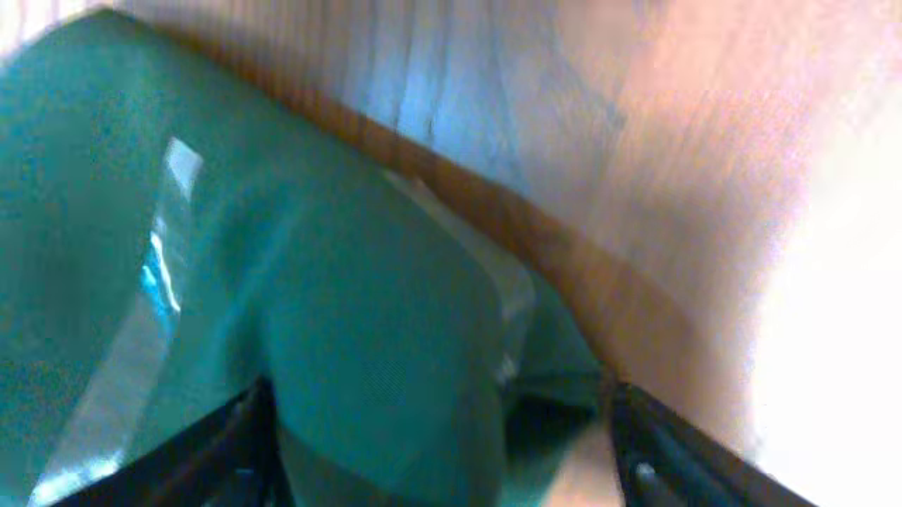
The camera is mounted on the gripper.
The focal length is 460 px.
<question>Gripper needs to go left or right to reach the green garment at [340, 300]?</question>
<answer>The green garment at [340, 300] is positioned to the gripper's left.</answer>
